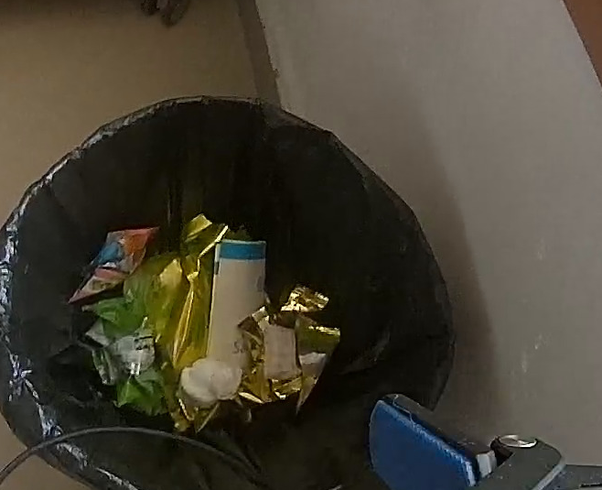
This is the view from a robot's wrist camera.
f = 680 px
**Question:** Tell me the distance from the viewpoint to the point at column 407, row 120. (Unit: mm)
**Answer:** 546 millimeters

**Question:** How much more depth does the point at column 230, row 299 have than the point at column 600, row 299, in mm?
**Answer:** 218 millimeters

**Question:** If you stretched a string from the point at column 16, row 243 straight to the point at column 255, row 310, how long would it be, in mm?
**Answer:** 228 millimeters

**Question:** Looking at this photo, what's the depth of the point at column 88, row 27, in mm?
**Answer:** 901 millimeters

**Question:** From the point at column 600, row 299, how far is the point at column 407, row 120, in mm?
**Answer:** 253 millimeters

